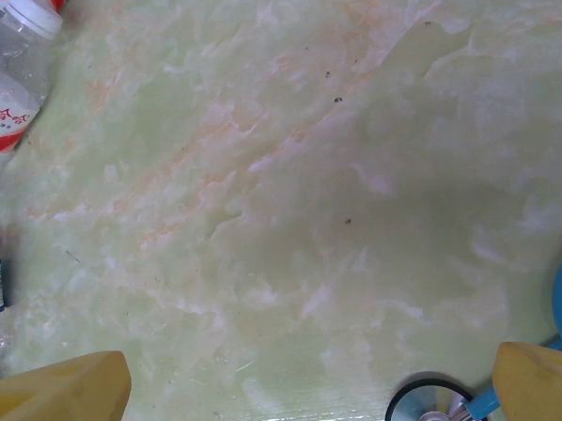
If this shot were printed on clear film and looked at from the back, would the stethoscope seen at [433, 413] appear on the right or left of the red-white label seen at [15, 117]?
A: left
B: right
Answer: A
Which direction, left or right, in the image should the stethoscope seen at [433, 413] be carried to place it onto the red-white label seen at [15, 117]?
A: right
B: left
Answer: B
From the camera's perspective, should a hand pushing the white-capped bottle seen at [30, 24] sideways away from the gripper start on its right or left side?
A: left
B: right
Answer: B
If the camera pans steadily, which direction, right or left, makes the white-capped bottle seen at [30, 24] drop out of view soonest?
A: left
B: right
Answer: B
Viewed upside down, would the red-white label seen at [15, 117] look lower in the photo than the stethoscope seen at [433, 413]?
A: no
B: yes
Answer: B
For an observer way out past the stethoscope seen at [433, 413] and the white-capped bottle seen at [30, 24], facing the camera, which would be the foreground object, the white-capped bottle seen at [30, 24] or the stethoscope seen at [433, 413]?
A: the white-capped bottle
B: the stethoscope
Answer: A
